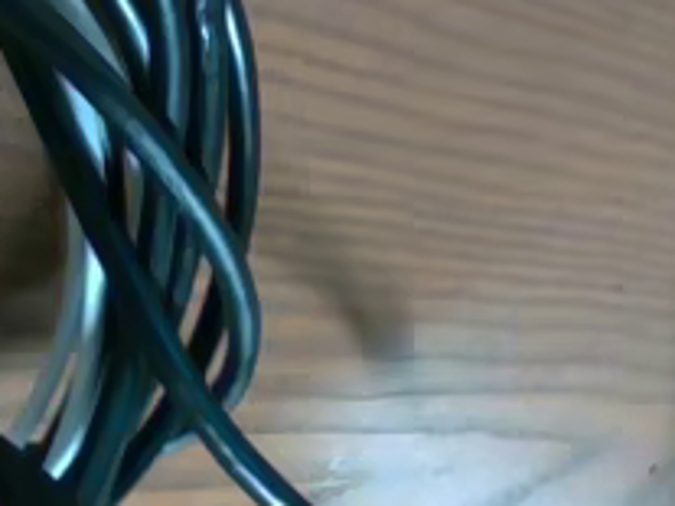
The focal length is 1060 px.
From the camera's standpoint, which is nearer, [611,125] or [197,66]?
[197,66]

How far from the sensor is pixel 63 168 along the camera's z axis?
0.13 m

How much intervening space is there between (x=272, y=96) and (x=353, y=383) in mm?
72

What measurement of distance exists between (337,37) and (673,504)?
0.27 m

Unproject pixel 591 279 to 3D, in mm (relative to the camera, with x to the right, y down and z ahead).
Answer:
(61, 7, 267)

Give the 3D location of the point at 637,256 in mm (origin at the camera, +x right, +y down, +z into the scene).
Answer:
(74, 2, 278)

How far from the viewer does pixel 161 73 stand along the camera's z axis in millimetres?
138

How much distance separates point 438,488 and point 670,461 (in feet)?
0.43

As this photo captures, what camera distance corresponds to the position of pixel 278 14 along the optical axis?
6.45 inches

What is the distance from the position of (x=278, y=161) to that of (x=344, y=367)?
53mm

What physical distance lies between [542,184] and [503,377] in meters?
0.05

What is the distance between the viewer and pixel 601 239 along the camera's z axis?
0.862 ft

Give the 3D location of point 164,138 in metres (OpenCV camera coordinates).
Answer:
(-0.022, -0.014, 0.132)

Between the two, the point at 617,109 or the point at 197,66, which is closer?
the point at 197,66

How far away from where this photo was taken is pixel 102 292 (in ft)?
0.47

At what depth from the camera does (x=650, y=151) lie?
0.26m

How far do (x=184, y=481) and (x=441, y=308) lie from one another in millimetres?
68

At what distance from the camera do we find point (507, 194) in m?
0.23

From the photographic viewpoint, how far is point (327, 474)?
226 millimetres

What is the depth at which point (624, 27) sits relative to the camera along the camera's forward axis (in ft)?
0.75
